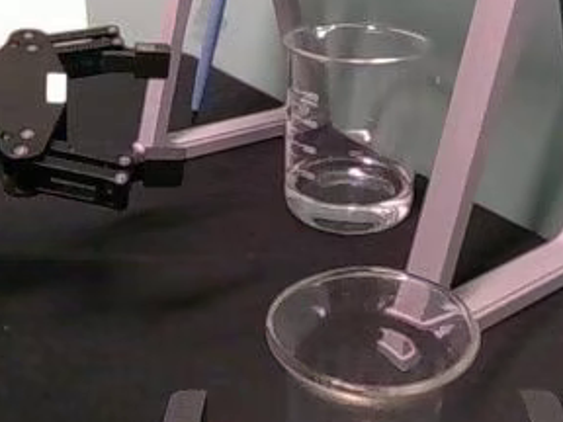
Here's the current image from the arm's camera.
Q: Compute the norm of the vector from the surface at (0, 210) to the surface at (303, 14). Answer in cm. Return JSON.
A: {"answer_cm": 29.6}
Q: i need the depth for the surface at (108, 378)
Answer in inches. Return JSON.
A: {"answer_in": 14.6}
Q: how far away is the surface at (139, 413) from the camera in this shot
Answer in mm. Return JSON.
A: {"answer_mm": 348}
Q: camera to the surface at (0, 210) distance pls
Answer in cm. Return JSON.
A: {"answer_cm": 51.2}
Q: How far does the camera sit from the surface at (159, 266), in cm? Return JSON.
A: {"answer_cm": 45.4}
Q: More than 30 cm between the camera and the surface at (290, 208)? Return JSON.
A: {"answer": true}
